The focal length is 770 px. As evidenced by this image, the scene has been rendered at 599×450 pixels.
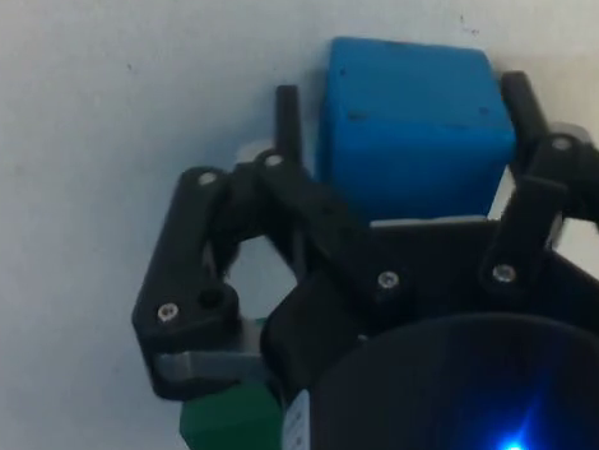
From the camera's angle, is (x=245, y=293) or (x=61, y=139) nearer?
(x=61, y=139)

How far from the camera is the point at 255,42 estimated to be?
24.9 cm

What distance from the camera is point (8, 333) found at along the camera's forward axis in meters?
0.34

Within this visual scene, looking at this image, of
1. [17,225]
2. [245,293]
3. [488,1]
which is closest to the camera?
[488,1]

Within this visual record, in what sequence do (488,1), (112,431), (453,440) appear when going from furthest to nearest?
(112,431) > (488,1) > (453,440)

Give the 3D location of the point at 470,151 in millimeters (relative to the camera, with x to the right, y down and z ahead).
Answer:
(47, -20, 210)

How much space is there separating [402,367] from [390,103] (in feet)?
0.37

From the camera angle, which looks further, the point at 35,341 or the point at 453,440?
the point at 35,341

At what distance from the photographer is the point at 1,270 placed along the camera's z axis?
313 millimetres

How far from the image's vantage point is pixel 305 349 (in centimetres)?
13.7

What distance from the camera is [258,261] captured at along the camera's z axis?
31.1 cm

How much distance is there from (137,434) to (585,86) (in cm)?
26.2

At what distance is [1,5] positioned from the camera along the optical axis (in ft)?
0.79

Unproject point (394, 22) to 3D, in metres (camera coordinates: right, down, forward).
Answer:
(0.030, -0.064, 0.245)

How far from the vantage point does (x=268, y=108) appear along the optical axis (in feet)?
0.87

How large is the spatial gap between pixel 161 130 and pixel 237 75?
0.04 m

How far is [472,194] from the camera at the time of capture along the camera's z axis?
220 mm

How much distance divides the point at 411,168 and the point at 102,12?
0.11 m

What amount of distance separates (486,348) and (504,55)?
0.16 m

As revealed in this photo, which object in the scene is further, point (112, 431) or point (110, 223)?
point (112, 431)

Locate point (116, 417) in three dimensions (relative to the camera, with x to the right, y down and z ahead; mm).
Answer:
(-88, 92, 376)

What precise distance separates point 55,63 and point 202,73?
0.154 ft

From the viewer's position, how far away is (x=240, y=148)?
27.4 centimetres
